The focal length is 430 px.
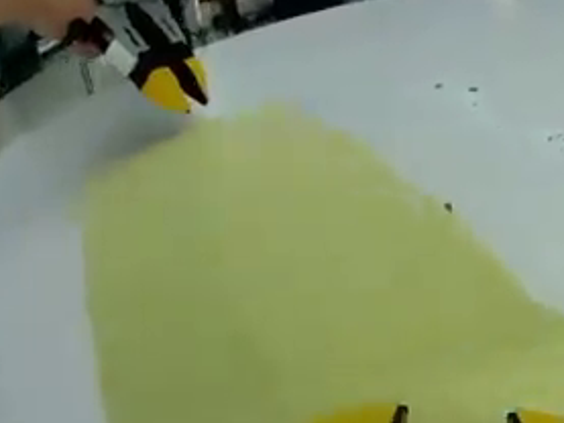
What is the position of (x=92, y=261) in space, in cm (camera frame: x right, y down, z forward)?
(-14.6, 3.5, 30.1)

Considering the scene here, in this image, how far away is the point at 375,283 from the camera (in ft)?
0.692

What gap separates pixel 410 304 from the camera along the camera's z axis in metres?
0.194

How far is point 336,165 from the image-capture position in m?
0.309

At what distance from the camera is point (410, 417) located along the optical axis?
14.8 cm

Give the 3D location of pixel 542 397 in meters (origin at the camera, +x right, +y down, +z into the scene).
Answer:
(0.097, 0.076, 0.136)

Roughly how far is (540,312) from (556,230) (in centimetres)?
6.4

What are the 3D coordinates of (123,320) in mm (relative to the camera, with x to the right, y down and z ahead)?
(-100, 62, 243)

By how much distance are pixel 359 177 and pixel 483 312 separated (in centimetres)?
13.7

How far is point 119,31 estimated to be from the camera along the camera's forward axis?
13.68 inches

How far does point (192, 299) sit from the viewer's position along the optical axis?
23.8 centimetres

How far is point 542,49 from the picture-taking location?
0.425 m

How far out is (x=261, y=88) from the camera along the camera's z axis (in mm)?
484

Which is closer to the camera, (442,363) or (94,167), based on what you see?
(442,363)

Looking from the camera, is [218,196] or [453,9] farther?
[453,9]

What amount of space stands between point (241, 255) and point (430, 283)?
0.369 feet

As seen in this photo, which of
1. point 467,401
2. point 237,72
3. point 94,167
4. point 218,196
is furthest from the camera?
point 237,72

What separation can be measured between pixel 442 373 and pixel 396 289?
2.08 inches

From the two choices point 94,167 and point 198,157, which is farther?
point 94,167

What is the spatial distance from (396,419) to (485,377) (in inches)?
3.30

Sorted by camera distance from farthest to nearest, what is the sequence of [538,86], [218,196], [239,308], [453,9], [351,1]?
[351,1] → [453,9] → [538,86] → [218,196] → [239,308]

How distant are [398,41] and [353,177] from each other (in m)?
0.323

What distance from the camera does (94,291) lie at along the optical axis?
0.273 m
